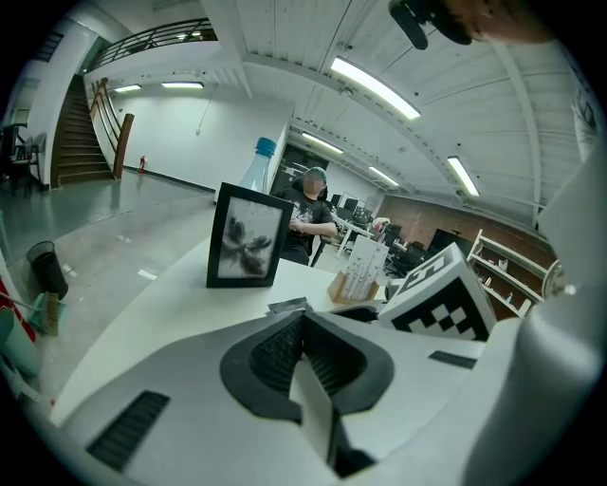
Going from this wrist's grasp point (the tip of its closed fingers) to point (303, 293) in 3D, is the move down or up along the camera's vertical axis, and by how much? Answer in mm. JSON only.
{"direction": "down", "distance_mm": 46}

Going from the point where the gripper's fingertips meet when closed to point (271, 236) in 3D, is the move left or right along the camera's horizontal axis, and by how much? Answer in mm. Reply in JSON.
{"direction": "left", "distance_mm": 58}

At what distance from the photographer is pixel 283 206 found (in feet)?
0.72

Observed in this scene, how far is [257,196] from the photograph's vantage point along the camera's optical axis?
192mm

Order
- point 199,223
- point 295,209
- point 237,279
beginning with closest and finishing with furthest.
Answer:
1. point 237,279
2. point 295,209
3. point 199,223

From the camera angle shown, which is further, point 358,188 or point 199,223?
point 358,188

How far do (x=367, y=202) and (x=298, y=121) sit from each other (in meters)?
3.88

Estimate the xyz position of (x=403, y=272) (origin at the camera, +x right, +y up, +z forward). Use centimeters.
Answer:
(267.7, -80.9, 329.8)

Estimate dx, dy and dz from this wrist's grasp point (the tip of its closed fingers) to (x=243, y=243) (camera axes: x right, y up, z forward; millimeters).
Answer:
(-96, 52, 95)

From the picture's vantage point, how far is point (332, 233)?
1.02 m

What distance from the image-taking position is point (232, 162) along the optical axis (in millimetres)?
2808

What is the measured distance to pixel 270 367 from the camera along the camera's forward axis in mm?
69

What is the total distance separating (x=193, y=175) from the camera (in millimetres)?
2732

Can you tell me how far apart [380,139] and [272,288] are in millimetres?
3875

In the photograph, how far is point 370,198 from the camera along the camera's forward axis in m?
5.36

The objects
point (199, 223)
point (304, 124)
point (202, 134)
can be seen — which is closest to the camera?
point (199, 223)

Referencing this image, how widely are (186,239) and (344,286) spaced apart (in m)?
1.99

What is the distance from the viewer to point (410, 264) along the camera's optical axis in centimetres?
317.0

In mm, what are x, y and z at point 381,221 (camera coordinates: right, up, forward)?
(1985, 522, 3303)

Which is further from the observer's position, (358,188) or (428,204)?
(358,188)

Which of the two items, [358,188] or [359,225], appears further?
[358,188]

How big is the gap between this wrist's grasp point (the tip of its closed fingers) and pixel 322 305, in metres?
0.16

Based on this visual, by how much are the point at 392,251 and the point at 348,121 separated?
375.9cm

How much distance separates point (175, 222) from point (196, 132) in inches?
94.25

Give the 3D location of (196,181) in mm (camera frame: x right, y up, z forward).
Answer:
(-2515, 1447, 2808)

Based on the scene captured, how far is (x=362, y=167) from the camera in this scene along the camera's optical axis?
4.32 m

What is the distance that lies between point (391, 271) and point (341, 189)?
332.7cm
